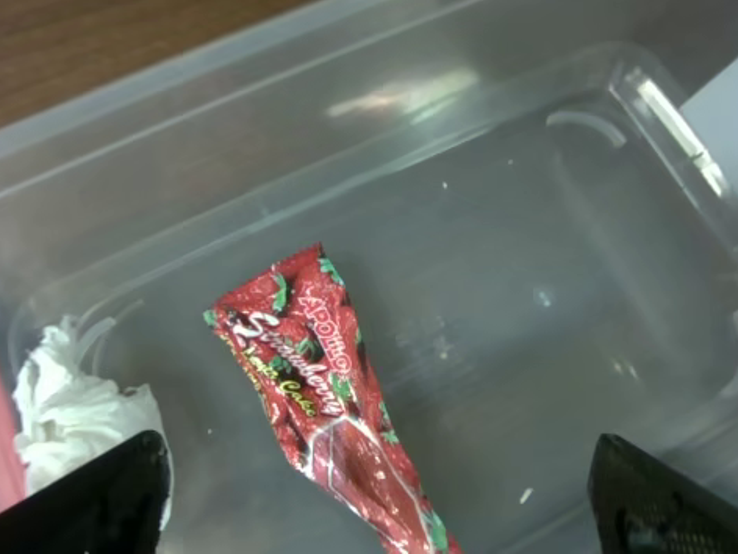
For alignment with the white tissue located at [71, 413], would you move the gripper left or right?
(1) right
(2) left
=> 2
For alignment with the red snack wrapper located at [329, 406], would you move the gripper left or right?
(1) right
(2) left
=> 2
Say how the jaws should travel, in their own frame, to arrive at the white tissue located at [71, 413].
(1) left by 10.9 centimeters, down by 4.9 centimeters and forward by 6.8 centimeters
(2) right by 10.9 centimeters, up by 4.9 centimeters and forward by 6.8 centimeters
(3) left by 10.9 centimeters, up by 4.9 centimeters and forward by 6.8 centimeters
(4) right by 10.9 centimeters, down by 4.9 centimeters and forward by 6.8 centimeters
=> 1
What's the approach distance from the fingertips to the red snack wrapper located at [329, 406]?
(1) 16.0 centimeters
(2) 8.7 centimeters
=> 2
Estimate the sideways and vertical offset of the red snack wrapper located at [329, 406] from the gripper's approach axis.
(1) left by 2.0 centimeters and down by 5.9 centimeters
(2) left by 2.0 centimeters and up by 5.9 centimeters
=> 1
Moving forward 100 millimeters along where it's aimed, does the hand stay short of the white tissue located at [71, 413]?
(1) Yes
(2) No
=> 2
